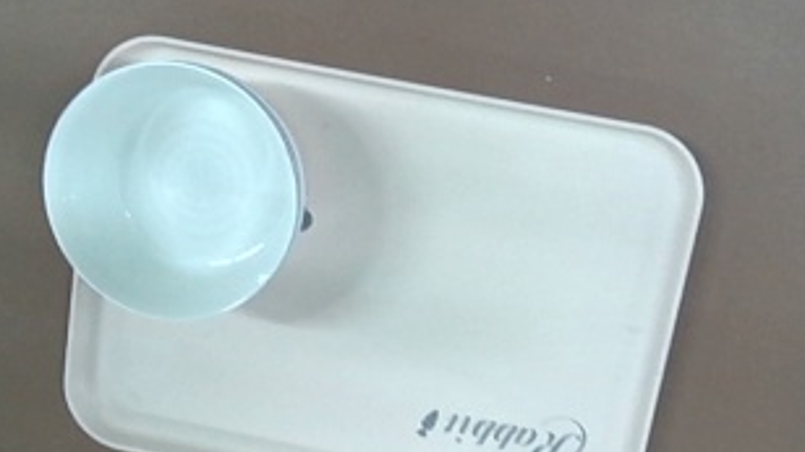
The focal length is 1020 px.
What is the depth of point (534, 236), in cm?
51.2
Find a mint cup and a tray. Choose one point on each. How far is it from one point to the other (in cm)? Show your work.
Mint cup: at (173, 181), depth ~ 50.3 cm
Tray: at (453, 351), depth ~ 53.0 cm
Gap in the image plane ~ 16.4 cm
Depth gap = 53.0 - 50.3 = 2.7 cm
Total distance = sqrt(gap in the image plane**2 + depth gap**2) = sqrt(16.4**2 + 2.7**2) = 16.6 cm
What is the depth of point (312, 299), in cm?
53.0
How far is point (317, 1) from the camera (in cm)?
49.8
